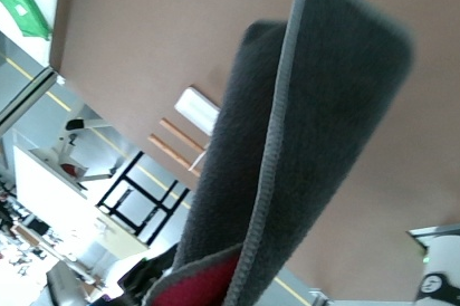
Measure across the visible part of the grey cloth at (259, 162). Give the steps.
True size ≈ 13.7 cm
Endpoints: (191, 275), (359, 0)
Size in the image = √((359 - 191)² + (275 - 0)²) = 322 px
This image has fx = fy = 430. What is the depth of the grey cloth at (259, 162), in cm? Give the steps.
Distance = focal length · true size / size in the image = 430 · 13.7 / 322 = 18.3 cm
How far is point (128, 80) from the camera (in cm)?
111.6
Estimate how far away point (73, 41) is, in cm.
112.4
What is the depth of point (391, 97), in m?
0.18
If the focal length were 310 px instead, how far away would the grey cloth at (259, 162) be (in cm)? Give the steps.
Distance = focal length · true size / size in the image = 310 · 13.7 / 322 = 13.2 cm
